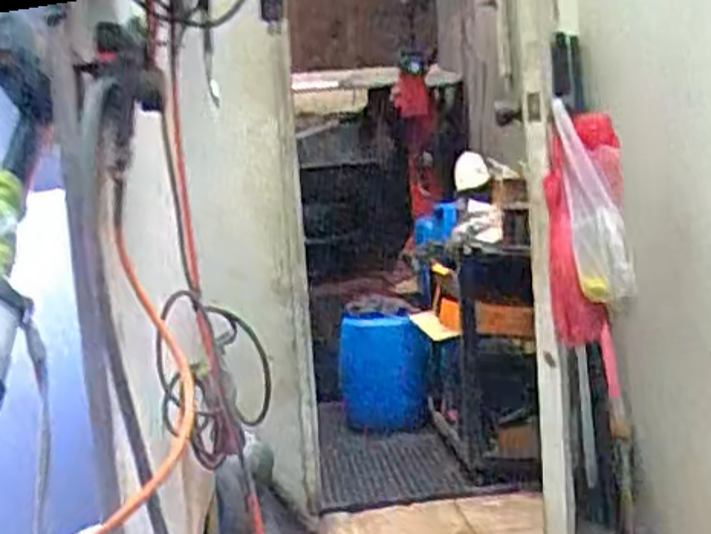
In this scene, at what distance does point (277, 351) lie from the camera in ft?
7.990

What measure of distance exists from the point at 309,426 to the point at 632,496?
822 millimetres

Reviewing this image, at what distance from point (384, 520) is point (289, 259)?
2.314ft

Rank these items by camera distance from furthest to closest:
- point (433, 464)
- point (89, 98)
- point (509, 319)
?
point (433, 464) > point (509, 319) > point (89, 98)

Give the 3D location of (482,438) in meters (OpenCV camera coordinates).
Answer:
(0.375, 0.506, 2.716)

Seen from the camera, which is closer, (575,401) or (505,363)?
(575,401)

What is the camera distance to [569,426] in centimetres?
214.2

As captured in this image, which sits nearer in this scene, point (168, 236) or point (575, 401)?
point (168, 236)

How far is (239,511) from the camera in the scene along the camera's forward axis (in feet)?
5.603

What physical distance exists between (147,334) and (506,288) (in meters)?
1.563

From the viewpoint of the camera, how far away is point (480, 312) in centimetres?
273.2

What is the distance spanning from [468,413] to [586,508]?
0.589 meters

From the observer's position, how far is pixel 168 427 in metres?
1.104

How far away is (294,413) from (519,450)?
65.1 cm

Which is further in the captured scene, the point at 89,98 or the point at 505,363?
the point at 505,363

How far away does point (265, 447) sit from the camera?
2091mm

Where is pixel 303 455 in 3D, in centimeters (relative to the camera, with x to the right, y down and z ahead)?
(-14.1, 50.8, 246.9)

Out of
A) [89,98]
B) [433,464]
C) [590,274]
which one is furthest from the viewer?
[433,464]

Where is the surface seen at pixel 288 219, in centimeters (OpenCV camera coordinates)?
(-17.2, -12.1, 233.4)

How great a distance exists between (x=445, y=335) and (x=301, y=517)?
75.1 centimetres

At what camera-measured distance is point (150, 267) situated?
3.924ft

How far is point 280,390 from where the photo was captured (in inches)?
94.90

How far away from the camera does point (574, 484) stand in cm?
222.5
